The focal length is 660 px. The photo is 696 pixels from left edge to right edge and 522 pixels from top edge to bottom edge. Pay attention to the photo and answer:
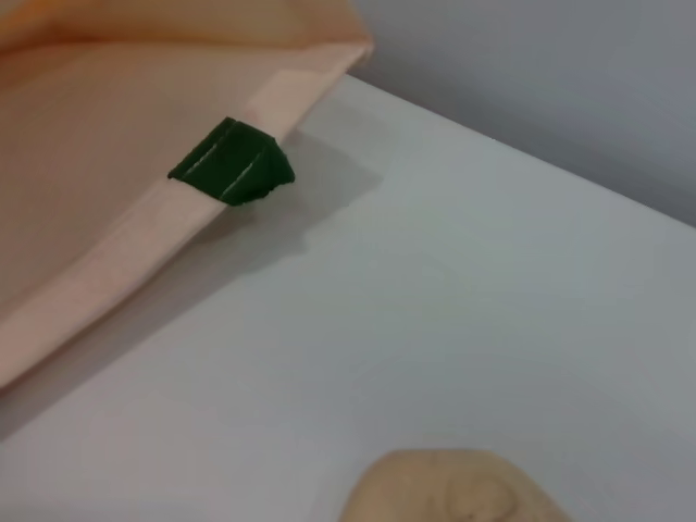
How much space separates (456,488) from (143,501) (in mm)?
118

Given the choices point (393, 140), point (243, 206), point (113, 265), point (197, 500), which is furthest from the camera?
point (393, 140)

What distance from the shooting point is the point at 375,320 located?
30.7 cm

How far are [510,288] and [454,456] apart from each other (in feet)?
0.31

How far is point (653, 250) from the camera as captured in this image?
13.68 inches

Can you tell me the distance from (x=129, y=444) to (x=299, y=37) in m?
0.22

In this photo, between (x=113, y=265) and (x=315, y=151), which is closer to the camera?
(x=113, y=265)

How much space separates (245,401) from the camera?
0.904ft

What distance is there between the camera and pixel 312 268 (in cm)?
32.4

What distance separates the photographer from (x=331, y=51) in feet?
1.15

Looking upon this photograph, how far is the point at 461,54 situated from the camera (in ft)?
1.37

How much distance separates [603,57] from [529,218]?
10.1 centimetres

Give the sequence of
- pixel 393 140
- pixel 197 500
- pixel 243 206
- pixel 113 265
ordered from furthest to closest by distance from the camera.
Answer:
pixel 393 140, pixel 243 206, pixel 113 265, pixel 197 500

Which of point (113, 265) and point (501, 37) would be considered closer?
point (113, 265)

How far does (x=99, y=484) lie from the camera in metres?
0.25

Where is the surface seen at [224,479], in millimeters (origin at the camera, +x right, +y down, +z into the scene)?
(-50, 83, 254)

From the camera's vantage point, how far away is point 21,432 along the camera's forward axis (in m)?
0.26

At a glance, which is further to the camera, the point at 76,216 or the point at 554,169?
the point at 554,169

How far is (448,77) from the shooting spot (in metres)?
0.43

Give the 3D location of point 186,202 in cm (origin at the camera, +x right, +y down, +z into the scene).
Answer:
(-8.0, -2.8, 31.1)

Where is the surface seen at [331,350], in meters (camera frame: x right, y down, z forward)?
(-0.011, 0.040, 0.295)

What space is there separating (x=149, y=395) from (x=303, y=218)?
0.12 metres

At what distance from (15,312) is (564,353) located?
0.24 metres
